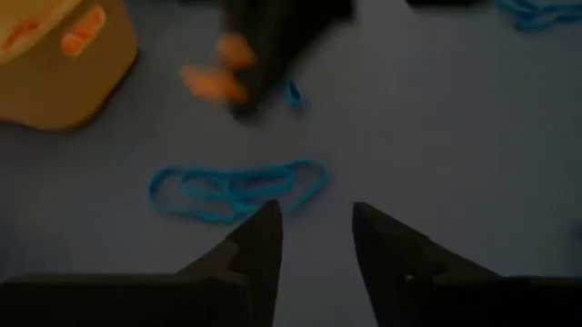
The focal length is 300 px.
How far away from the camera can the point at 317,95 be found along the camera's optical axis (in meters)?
0.26

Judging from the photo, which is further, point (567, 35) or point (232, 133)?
point (567, 35)

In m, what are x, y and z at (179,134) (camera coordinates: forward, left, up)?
(0.241, 0.093, 0.026)

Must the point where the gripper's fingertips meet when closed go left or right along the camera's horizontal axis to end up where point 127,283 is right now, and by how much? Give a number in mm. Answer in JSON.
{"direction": "left", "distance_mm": 30}

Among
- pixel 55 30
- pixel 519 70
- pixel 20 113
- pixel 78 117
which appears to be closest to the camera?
pixel 55 30

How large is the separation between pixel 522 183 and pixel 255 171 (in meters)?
0.19

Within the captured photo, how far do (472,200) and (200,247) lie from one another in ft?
0.62

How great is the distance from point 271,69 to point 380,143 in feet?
0.41

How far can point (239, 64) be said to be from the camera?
135 mm

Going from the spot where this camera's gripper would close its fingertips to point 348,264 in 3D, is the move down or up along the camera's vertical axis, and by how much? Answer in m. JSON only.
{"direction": "down", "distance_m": 0.043}

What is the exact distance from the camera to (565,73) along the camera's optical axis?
25.9 cm

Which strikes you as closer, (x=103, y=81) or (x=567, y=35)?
(x=103, y=81)

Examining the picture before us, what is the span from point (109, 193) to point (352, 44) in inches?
9.82

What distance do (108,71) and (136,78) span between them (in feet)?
0.09

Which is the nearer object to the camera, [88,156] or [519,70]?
[88,156]

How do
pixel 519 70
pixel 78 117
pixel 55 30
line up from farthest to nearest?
pixel 519 70
pixel 78 117
pixel 55 30

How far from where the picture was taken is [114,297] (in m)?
0.04

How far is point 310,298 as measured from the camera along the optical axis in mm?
177

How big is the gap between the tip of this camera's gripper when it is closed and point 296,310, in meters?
0.09

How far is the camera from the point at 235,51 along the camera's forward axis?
0.445 feet

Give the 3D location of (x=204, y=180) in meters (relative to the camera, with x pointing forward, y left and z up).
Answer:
(0.216, 0.065, -0.010)

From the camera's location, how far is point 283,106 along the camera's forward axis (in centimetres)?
25.2

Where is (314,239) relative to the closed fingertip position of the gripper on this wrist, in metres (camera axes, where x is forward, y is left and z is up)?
(0.085, -0.004, -0.029)

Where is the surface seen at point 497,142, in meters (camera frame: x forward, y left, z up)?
(0.227, -0.159, 0.019)

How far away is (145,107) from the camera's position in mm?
257

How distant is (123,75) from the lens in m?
0.27

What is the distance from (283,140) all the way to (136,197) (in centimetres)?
11.7
